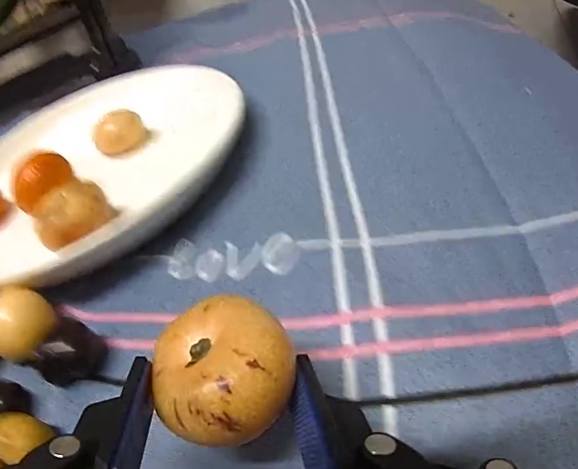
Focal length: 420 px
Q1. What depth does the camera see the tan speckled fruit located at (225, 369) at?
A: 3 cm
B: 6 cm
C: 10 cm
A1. C

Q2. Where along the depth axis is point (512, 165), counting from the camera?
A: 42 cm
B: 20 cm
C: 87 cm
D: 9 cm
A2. B

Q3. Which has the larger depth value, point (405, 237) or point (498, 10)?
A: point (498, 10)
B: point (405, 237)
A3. A

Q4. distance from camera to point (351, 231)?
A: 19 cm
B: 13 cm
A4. A

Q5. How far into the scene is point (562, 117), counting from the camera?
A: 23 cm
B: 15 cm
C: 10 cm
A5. A

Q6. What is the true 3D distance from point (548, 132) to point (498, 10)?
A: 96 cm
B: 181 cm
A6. A

